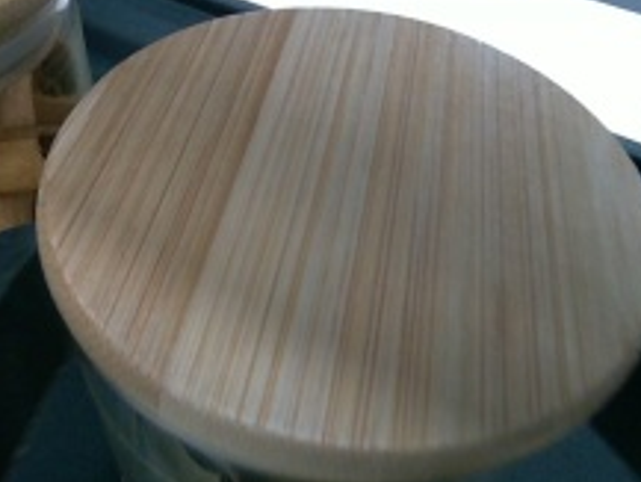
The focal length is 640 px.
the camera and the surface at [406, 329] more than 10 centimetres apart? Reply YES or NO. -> NO.
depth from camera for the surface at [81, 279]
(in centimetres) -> About 6.3 centimetres from the camera.
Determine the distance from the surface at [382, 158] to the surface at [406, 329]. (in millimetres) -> approx 24 millimetres
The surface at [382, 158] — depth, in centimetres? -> Around 7.9 centimetres.
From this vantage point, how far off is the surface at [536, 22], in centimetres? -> About 33.2 centimetres from the camera.
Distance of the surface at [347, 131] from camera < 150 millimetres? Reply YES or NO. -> YES.
